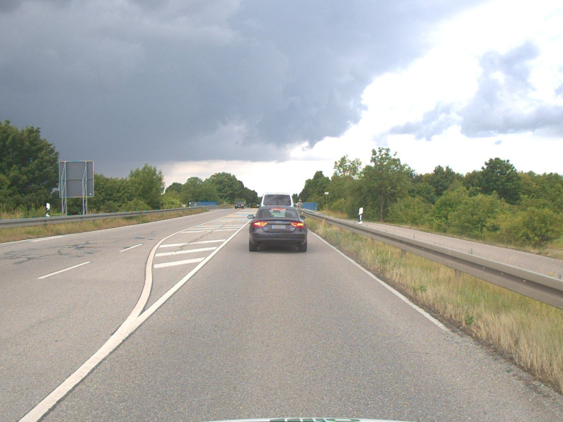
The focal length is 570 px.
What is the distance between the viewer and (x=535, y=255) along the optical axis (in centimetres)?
1757

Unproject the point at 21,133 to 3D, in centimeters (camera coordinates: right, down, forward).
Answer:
(-2126, -604, 4653)

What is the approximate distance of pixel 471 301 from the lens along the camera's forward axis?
776 centimetres

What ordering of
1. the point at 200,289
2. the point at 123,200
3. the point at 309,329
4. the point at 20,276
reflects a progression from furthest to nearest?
1. the point at 123,200
2. the point at 20,276
3. the point at 200,289
4. the point at 309,329

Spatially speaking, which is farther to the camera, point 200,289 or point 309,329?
point 200,289

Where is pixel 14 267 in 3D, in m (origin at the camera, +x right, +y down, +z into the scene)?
(-6.02, 1.21, 12.87)

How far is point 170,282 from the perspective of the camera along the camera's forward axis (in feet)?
34.9

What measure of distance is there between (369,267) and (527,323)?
706cm

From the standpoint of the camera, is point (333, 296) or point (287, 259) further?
point (287, 259)

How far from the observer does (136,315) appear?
7653mm

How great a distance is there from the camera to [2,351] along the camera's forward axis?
5.75m

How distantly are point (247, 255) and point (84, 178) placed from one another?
66.7ft

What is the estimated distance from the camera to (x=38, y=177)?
46764mm

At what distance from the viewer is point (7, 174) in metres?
46.4

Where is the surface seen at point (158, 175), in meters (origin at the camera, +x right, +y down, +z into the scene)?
(-13.29, -3.67, 61.68)

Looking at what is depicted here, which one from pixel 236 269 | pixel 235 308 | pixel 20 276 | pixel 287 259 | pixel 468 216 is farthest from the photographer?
pixel 468 216

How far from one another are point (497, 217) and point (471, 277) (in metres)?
17.0

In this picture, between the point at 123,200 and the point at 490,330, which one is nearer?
the point at 490,330

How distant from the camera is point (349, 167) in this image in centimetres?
6169

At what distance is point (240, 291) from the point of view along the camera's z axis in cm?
982

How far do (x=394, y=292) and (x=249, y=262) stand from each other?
5.58 metres

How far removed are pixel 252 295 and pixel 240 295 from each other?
231mm

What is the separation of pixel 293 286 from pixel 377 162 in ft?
125
